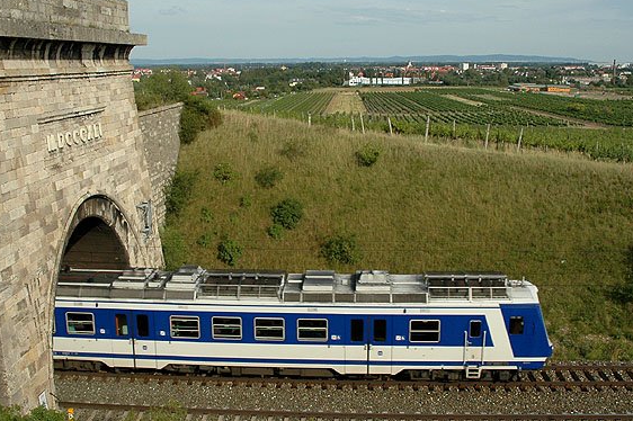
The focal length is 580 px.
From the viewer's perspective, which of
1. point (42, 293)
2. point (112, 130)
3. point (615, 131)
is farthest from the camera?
point (615, 131)

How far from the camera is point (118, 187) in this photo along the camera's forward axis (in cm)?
1504

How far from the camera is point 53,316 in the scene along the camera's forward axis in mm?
11983

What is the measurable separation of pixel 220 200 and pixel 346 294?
37.2 feet

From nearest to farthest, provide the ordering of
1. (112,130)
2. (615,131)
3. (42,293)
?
1. (42,293)
2. (112,130)
3. (615,131)

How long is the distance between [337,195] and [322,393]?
34.9ft

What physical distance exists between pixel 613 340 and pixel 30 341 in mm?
14507

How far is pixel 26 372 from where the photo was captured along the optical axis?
11.0 metres

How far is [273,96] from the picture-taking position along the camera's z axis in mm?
79426

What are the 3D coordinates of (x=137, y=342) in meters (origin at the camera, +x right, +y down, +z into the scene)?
(-3.92, 2.90, 12.74)

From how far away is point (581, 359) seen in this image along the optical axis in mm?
14902

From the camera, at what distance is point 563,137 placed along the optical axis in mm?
37089

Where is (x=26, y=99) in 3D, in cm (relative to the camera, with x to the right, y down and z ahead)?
(-556, -213, 1103)

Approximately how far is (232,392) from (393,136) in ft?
55.4

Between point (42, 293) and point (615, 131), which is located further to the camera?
point (615, 131)

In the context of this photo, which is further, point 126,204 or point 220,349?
point 126,204

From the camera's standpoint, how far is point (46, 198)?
11.7 meters

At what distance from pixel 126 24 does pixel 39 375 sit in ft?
29.5

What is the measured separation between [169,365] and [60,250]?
11.4 ft

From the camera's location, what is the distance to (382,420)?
11.8 metres

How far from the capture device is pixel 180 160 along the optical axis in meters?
23.9

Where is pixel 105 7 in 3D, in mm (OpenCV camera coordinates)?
(-5188, -4994, 14113)

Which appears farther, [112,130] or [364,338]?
[112,130]
